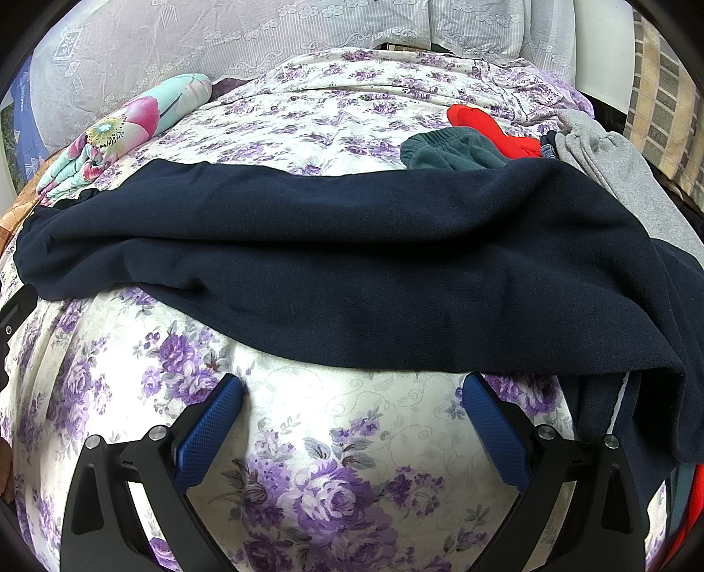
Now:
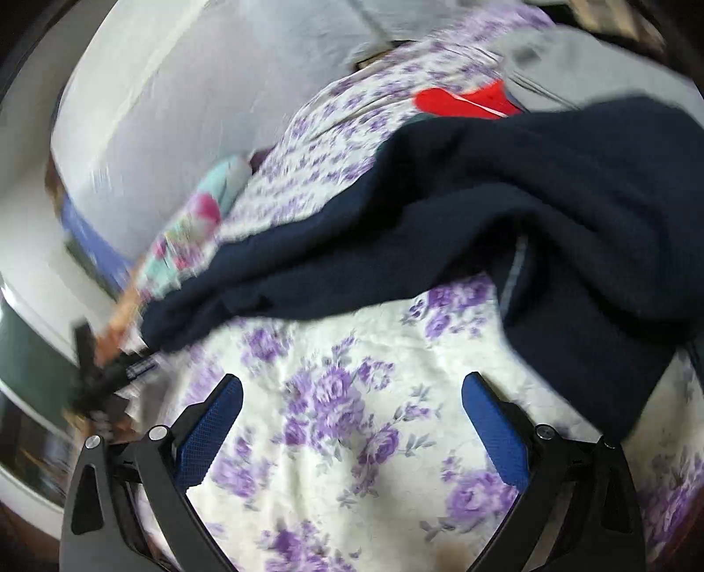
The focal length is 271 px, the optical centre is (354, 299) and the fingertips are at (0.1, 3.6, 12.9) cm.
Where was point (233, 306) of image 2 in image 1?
[142, 273]
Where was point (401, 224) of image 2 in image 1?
[474, 267]
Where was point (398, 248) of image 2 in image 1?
[464, 300]
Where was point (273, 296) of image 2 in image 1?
[217, 288]
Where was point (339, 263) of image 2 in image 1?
[362, 281]
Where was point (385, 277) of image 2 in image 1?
[438, 334]
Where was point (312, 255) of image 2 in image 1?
[310, 248]
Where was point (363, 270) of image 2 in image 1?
[409, 310]
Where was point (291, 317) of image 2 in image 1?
[235, 334]
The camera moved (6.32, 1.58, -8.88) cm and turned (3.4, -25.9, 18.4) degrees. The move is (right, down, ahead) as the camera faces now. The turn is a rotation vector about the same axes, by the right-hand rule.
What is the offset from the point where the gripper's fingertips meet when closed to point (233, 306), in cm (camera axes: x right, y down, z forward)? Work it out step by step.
In image 1: (142, 273)
Lens distortion: too large to triangulate
Estimated depth ≈ 25.0 cm
Right of the camera ≈ -11.9 cm
Down from the camera ≈ 0.7 cm
Offset = (right, down, depth) − fingertips = (-11.9, 0.7, 25.0) − (0.1, 3.6, 12.9) = (-12.0, -2.9, 12.1) cm
Would closing now pinch that exact spot? no
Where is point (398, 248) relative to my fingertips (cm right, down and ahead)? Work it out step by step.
In image 1: (464, 300)
Lens distortion: small
With the camera's turn undone = (464, 300) rotated by (-3.4, 25.9, -18.4) degrees = (646, 247)
Shift in x = 646 − 398 = 248 px
Pixels from centre = 646 − 354 = 292 px
Depth = (focal length × move right − pixels from centre × move ahead) / shift = (271 × 6.32 − 292 × (-8.88)) / 248 = (1712.72 − (-2592.96)) / 248 = 4305.68 / 248 = 17.4 cm
Right of the camera = (x − centre x) × depth / focal length = (398 − 354) × 17.4 / 271 = 2.8 cm
Down from the camera = (y − centre y) × depth / focal length = (248 − 299) × 17.4 / 271 = -3.3 cm
Offset = (right, down, depth) − fingertips = (2.8, -3.3, 17.4) − (0.1, 3.6, 12.9) = (2.7, -6.9, 4.5) cm
Would closing now pinch that exact spot? no
